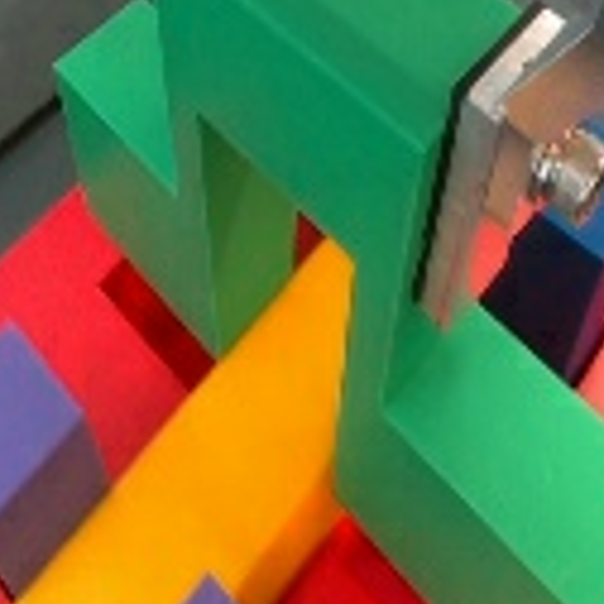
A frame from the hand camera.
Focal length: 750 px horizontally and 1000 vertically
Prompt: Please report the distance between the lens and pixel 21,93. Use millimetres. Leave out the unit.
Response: 354

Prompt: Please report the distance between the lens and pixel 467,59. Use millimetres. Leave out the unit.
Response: 119

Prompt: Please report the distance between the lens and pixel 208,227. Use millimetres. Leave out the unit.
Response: 176

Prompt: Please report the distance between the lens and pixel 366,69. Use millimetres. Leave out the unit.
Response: 118

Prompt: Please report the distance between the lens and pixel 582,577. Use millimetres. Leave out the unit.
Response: 142

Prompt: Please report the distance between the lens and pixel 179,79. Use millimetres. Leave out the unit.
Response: 154

